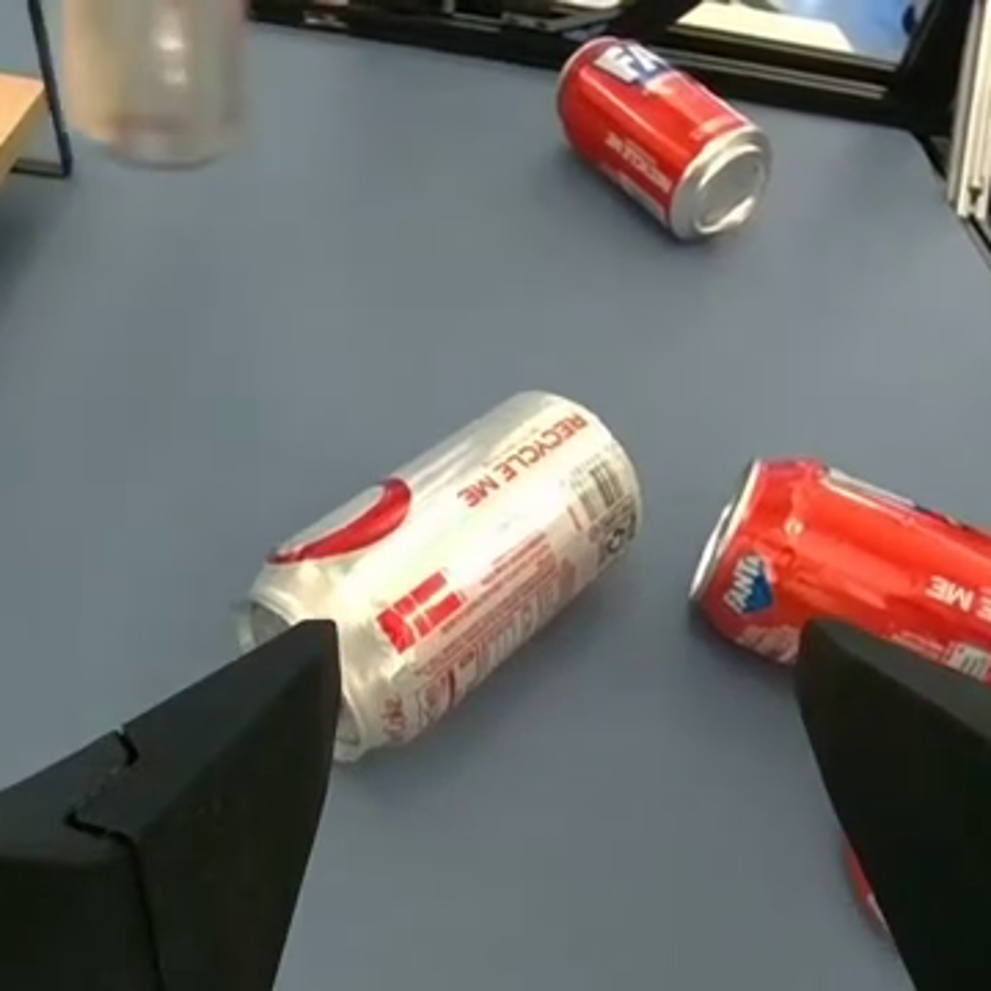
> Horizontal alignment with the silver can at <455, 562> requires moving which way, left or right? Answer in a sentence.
With respect to the fingers, the silver can at <455, 562> is located on the left.
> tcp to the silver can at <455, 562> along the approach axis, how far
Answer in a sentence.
The gripper's remaining advance to be level with the silver can at <455, 562> is 12.0 centimetres.
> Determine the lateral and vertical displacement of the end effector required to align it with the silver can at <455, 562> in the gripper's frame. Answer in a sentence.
To center the silver can at <455, 562> on the tool axis, the gripper moves 1.9 centimetres left and 4.0 centimetres down.
